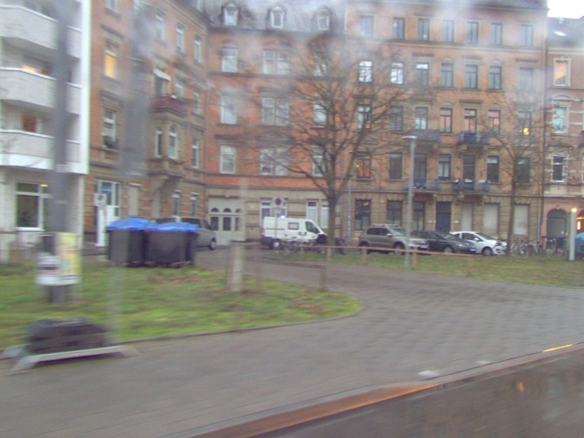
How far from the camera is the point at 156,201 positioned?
115 feet

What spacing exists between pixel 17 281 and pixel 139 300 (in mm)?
3466

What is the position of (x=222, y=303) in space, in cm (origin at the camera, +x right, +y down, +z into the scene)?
(-126, 146, 977)

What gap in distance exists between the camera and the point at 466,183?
4202 centimetres

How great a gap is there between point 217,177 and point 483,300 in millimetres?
31190

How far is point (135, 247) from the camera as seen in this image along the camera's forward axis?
1736cm

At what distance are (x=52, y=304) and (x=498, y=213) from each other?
40.2 metres

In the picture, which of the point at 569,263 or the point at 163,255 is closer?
the point at 163,255

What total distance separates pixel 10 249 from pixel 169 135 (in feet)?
64.3

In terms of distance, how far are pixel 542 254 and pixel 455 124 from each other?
16276 mm

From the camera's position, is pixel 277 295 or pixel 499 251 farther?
pixel 499 251

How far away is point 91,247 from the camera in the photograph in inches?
1127

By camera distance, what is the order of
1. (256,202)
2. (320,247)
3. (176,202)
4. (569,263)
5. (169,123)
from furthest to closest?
1. (256,202)
2. (176,202)
3. (169,123)
4. (320,247)
5. (569,263)

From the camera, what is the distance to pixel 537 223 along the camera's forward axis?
43858 millimetres

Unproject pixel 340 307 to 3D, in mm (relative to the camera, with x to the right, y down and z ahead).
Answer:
(875, 1556, 9983)

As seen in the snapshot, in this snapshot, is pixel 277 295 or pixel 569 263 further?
pixel 569 263

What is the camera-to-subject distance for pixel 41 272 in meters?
9.47

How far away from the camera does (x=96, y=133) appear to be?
1153 inches

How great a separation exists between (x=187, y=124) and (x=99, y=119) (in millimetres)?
9188

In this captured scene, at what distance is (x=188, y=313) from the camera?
8666 millimetres

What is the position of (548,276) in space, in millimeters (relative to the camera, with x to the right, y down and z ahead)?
(8378, 1805, 18257)

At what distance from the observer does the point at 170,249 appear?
57.8ft

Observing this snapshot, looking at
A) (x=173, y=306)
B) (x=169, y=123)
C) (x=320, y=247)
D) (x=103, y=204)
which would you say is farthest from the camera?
(x=169, y=123)
